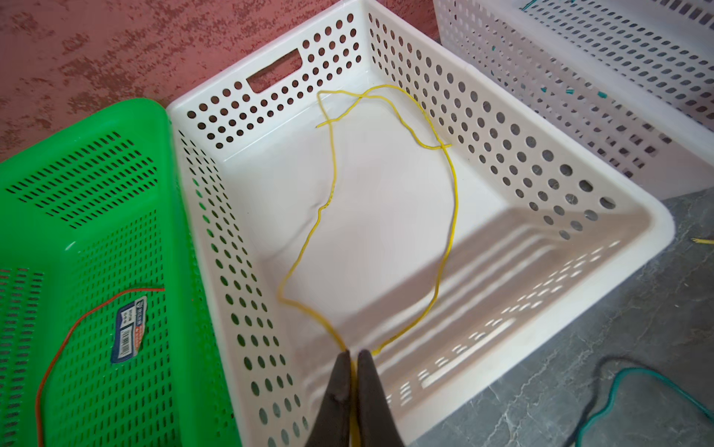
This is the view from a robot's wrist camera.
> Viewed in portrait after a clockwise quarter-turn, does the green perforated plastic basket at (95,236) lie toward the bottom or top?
Top.
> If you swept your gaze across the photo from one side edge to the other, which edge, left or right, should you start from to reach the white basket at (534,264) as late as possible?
Left.
